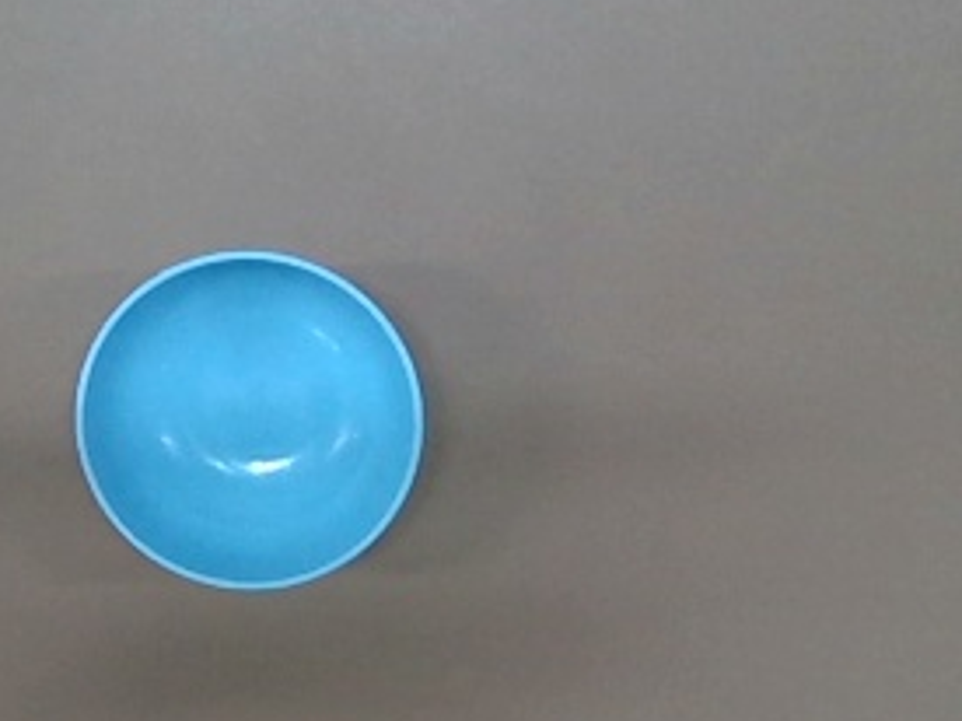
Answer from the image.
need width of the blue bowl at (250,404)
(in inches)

5.3 in

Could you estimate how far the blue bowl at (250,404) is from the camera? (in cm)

56.2 cm

